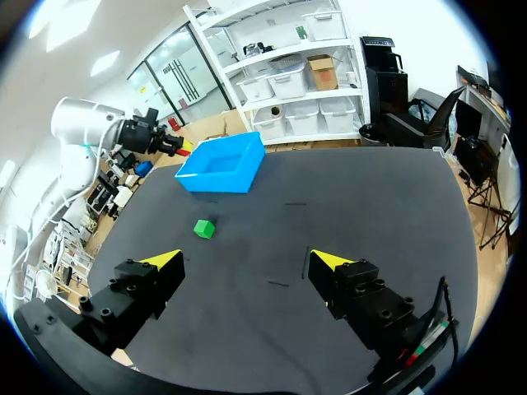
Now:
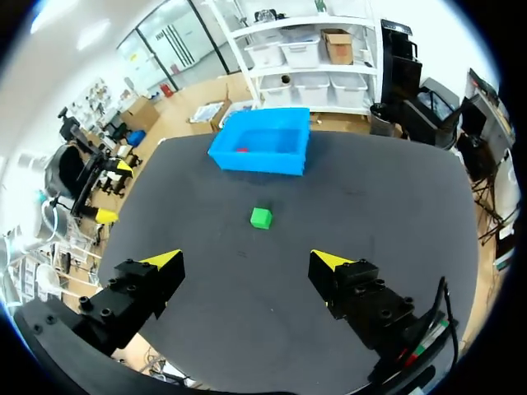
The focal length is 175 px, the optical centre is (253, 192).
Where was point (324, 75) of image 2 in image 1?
[313, 103]
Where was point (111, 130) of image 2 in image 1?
[120, 159]
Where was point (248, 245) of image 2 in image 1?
[193, 252]
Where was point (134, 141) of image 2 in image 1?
[141, 171]
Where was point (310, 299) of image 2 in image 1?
[234, 305]
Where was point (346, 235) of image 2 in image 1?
[278, 245]
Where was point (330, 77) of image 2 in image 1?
[319, 105]
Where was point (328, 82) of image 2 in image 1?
[317, 110]
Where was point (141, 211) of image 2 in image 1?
[127, 226]
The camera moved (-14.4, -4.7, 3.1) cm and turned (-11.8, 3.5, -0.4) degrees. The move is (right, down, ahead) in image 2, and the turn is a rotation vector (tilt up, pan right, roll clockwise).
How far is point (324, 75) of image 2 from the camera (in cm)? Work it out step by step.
Match in image 1: (313, 103)
Lens distortion: too large to triangulate
Depth by eye ≈ 119.3 cm
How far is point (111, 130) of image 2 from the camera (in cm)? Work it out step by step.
Match in image 1: (120, 159)
Lens distortion: too large to triangulate
Depth by eye ≈ 265.7 cm
